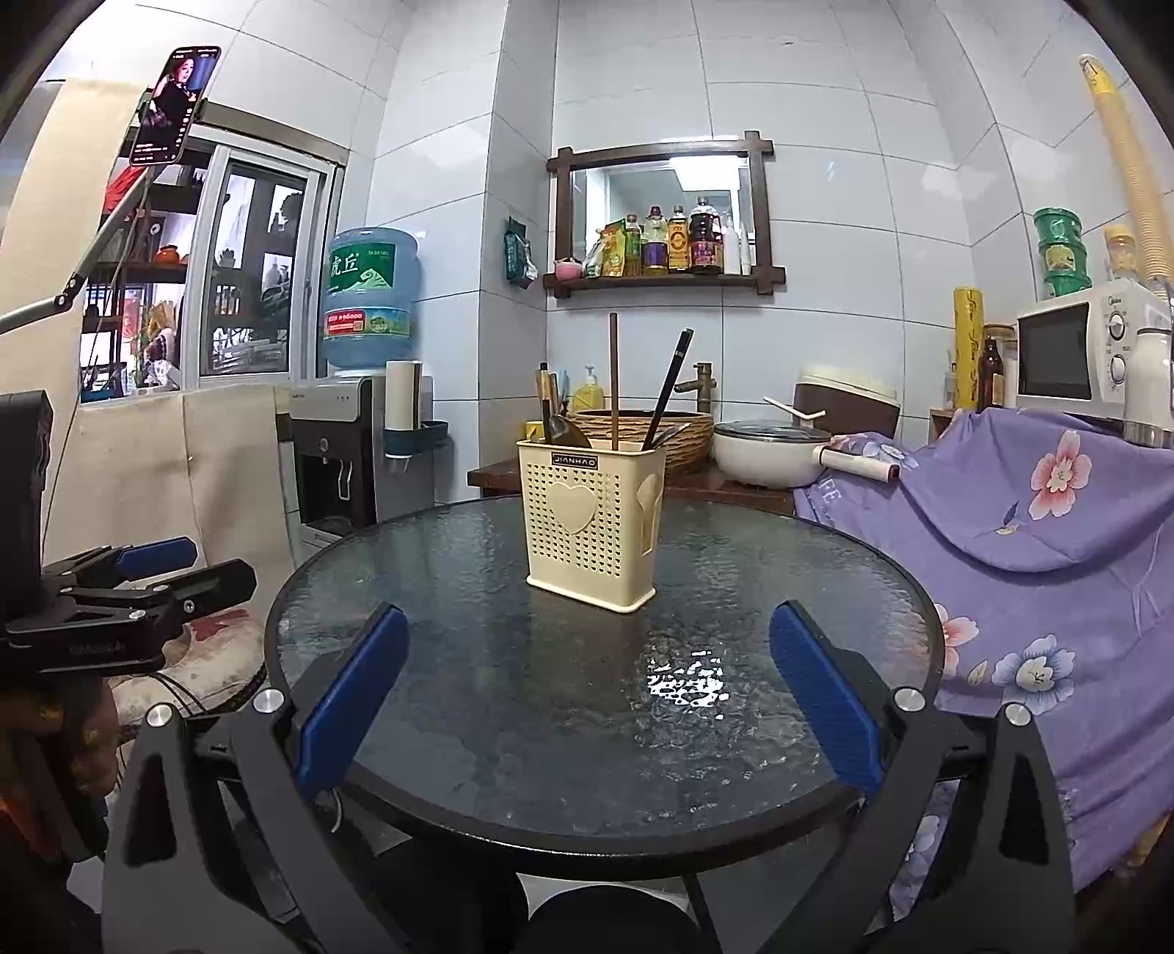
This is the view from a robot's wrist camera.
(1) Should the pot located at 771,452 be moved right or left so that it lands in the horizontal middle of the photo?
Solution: left
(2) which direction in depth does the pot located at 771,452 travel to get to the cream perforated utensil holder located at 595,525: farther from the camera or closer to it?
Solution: closer
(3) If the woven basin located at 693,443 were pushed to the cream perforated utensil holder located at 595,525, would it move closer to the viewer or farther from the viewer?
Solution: closer
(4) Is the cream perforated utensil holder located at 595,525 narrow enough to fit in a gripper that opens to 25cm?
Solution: yes
